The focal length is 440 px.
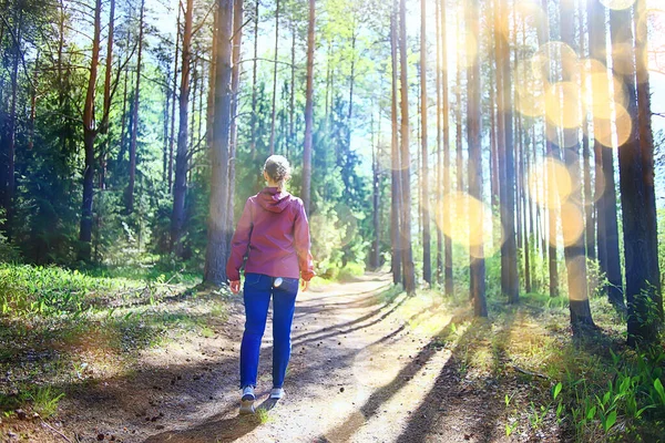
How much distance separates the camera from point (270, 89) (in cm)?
3841

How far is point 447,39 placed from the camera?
1617cm

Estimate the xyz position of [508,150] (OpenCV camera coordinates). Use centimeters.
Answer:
(521, -212, 1316)

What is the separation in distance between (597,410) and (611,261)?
9809 mm

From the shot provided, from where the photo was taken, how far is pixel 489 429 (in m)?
3.92

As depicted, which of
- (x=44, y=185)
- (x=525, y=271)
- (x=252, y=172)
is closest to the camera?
(x=44, y=185)

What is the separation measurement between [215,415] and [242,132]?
89.6ft

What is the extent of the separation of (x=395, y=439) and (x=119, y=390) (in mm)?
2533

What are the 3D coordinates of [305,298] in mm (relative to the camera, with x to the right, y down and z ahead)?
(-894, 2537, 14625)

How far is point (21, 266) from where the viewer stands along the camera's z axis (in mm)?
9258

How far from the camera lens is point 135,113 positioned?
78.7 feet

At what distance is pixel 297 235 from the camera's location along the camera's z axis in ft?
13.6

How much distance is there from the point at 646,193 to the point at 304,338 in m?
5.92

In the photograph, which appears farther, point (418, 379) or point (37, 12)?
point (37, 12)

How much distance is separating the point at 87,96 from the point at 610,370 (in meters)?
16.2

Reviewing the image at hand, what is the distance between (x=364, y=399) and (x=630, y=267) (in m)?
4.17

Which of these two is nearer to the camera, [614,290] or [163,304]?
[163,304]

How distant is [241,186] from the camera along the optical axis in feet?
70.5

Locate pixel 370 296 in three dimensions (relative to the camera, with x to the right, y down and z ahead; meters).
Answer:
(1.41, 2.76, 16.36)

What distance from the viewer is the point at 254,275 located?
396 cm

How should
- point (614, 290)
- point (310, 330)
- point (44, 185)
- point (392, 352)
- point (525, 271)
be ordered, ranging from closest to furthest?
1. point (392, 352)
2. point (310, 330)
3. point (614, 290)
4. point (44, 185)
5. point (525, 271)

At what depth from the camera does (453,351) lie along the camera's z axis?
6.88 metres

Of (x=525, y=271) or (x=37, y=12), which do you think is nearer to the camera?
(x=37, y=12)
